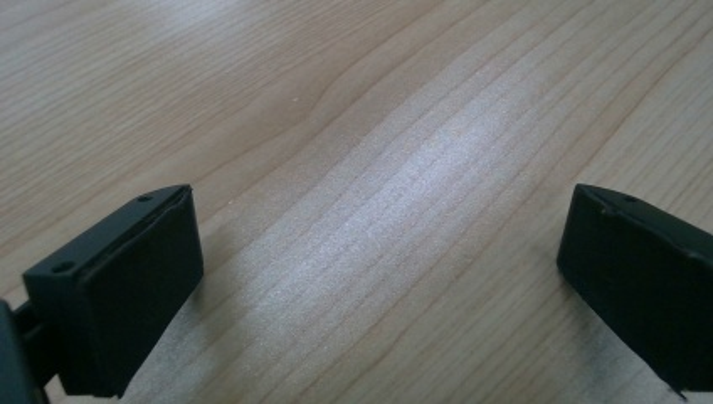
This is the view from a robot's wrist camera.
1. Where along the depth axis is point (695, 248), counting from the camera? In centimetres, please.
about 5.7 centimetres
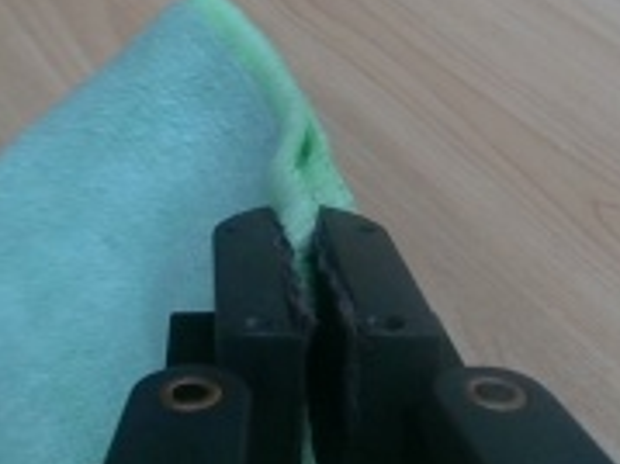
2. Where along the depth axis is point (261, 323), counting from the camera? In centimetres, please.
about 8.0 centimetres
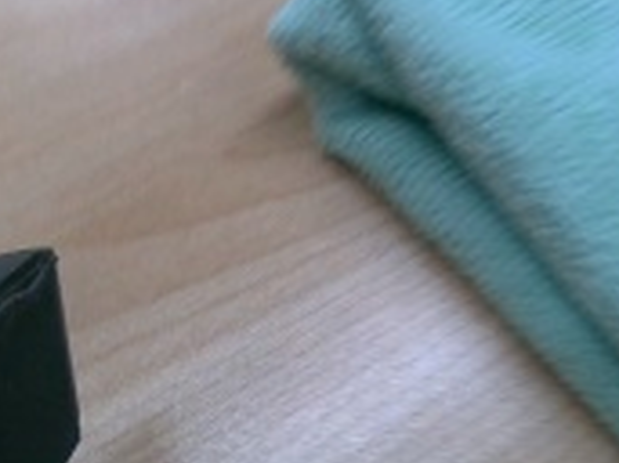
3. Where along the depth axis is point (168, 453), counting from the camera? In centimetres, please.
about 11.7 centimetres
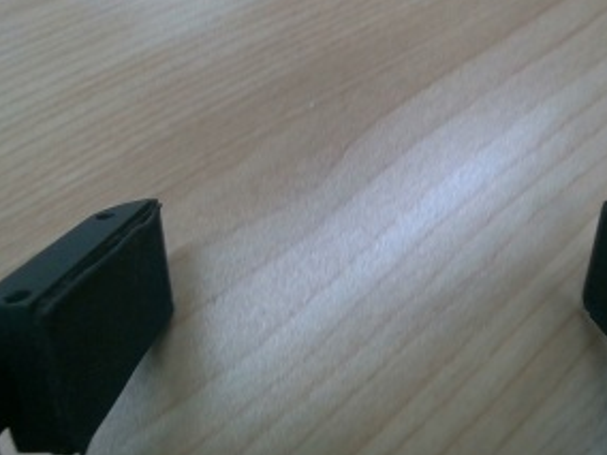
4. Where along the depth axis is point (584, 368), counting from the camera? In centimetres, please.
about 9.1 centimetres
